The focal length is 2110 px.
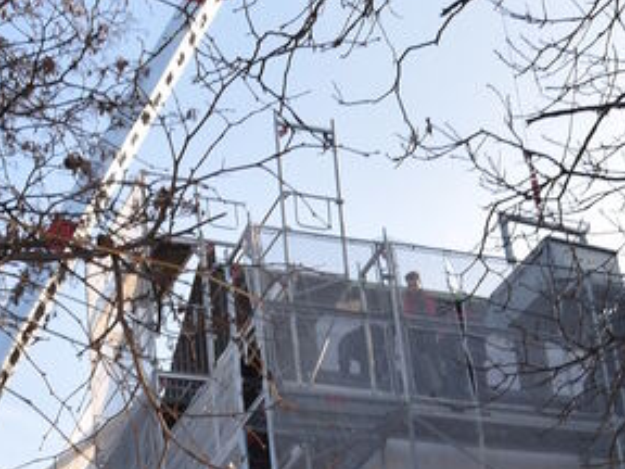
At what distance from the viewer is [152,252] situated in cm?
588

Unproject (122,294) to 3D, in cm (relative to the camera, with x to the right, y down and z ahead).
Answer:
(-51, 16, 564)

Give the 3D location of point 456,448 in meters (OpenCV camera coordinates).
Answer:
(1.28, 1.90, 18.77)

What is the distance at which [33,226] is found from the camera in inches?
229

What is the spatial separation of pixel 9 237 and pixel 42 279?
0.69m

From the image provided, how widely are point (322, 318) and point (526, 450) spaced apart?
2.38m

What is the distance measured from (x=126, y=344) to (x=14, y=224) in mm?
527

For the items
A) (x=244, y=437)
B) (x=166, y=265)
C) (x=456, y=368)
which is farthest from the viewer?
(x=456, y=368)

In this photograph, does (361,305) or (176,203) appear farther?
(361,305)

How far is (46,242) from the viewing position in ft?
17.4

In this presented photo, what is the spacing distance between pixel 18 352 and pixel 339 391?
40.1 feet

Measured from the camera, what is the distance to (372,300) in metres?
19.2

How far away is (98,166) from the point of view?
7.49 meters

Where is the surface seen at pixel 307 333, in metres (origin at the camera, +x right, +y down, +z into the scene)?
(-0.05, 0.87, 18.56)

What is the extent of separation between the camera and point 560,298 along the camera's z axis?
7.18 m

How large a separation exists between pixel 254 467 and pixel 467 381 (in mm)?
2118

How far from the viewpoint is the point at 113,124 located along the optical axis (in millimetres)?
7370

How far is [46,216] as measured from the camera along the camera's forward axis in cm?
631

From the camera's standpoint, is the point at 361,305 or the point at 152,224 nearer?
the point at 152,224

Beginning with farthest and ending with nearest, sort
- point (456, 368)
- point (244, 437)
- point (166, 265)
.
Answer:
point (456, 368) > point (244, 437) > point (166, 265)

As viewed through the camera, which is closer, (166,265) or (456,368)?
(166,265)

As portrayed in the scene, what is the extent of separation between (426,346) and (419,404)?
3.04 feet

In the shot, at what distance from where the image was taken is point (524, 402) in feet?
63.6
